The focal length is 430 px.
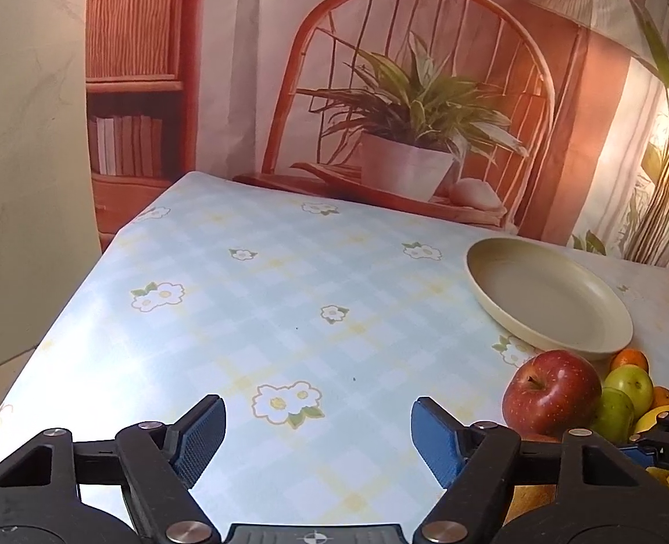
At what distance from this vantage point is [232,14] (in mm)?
520

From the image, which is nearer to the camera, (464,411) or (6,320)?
(464,411)

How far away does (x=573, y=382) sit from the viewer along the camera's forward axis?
23.2cm

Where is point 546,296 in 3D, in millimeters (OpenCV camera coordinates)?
(224, 23, 422)

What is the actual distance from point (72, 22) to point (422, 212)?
2.469ft

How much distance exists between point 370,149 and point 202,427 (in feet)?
1.878

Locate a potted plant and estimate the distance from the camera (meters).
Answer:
(411, 140), 0.612 meters

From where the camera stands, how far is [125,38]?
20.86 inches

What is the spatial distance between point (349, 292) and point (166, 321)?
0.516 ft

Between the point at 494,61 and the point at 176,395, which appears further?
the point at 494,61

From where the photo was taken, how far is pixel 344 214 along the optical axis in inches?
20.39

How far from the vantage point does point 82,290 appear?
0.324 m

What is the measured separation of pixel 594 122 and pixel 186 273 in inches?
24.86

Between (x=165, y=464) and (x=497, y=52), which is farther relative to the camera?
(x=497, y=52)

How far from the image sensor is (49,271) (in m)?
0.830

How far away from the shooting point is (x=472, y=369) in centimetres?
32.0

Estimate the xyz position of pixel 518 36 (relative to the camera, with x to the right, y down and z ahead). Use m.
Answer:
(0.262, -0.337, 0.513)

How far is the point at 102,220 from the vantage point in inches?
27.54
